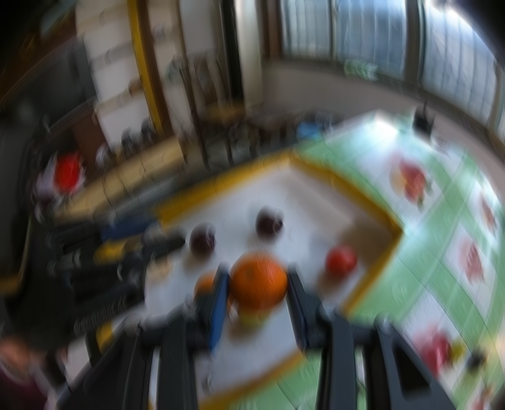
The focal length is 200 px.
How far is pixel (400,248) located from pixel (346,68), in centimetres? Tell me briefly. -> roughly 138cm
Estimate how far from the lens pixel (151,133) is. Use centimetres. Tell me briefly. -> 160cm, roughly.
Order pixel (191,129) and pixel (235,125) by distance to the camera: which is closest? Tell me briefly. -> Pixel (235,125) sits closer.
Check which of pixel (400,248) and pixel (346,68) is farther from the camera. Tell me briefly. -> Pixel (346,68) is the more distant one.
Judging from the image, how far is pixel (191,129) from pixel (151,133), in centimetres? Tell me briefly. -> They're about 46cm apart.
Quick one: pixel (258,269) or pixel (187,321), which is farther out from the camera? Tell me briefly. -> That's pixel (258,269).
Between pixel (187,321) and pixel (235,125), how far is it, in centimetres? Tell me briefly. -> 149cm
